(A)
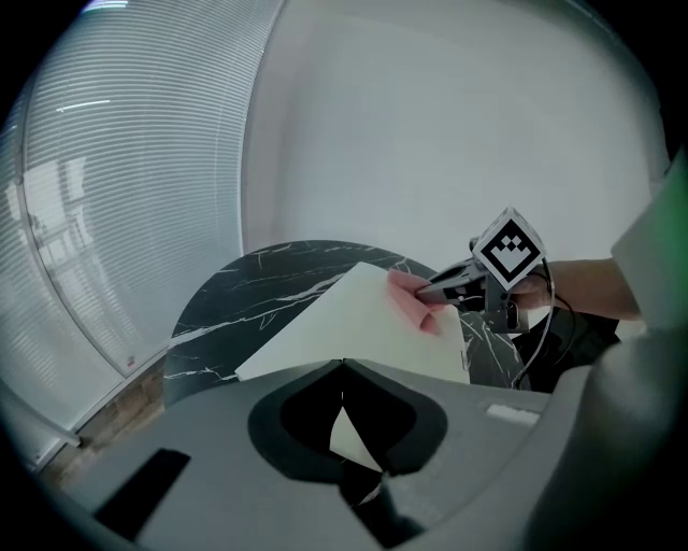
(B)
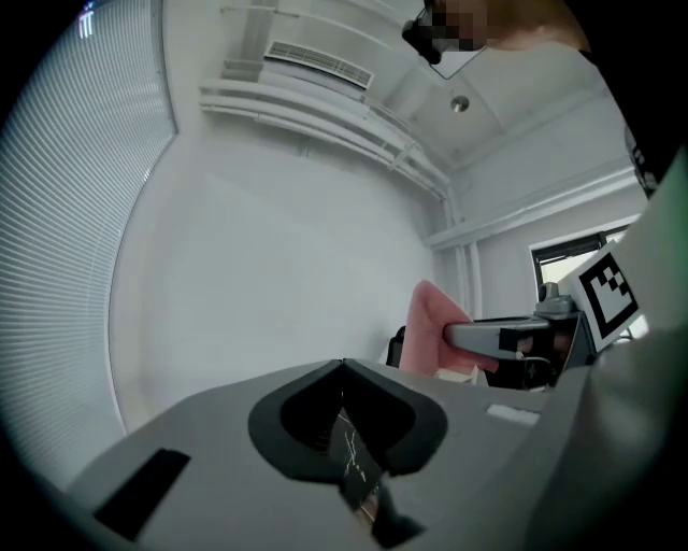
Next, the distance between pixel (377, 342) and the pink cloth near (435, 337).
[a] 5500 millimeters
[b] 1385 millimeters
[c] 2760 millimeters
b
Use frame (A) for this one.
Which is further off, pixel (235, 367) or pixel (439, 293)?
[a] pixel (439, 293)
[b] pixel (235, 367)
a
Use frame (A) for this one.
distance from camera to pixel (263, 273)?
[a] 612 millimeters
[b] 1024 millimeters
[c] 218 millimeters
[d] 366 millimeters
d
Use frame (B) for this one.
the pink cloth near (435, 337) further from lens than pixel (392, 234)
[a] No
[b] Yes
a
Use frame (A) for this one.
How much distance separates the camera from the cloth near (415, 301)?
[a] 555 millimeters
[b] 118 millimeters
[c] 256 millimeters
c
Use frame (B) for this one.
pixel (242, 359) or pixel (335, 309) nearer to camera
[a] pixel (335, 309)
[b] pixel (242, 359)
b
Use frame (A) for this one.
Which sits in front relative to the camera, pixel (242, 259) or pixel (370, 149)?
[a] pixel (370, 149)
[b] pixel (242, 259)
b
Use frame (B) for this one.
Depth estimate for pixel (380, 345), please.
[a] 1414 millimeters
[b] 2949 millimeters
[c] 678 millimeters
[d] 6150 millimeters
a
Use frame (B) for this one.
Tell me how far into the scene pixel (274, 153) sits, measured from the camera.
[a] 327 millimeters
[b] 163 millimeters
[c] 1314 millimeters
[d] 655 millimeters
c
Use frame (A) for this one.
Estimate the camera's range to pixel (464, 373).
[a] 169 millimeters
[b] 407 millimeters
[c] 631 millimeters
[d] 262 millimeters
a
